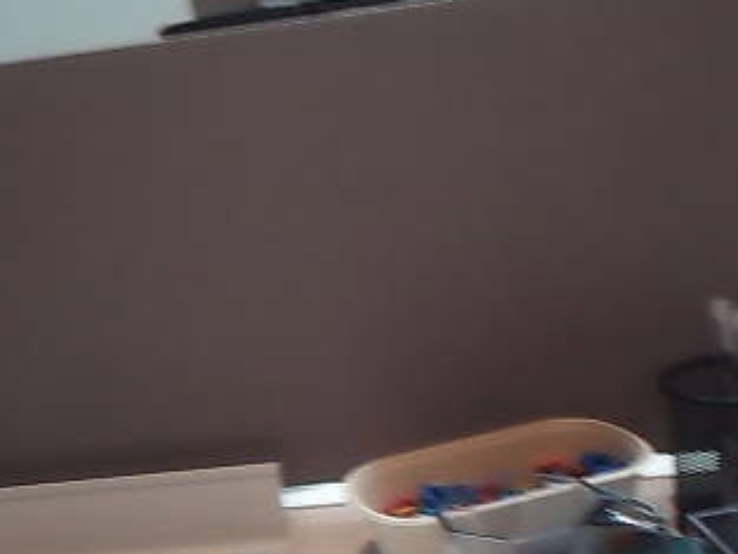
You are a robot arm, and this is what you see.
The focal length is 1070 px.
[request] Is the gap between the camera and pixel 305,128 smaller than 40 centimeters? (Y/N)
[reply] N
[request] Is the gap between the camera and pixel 36,291 smaller than 100 centimeters? (Y/N)
[reply] Y
[request] Is the gap between the camera and pixel 147,86 smaller than 200 centimeters? (Y/N)
[reply] Y
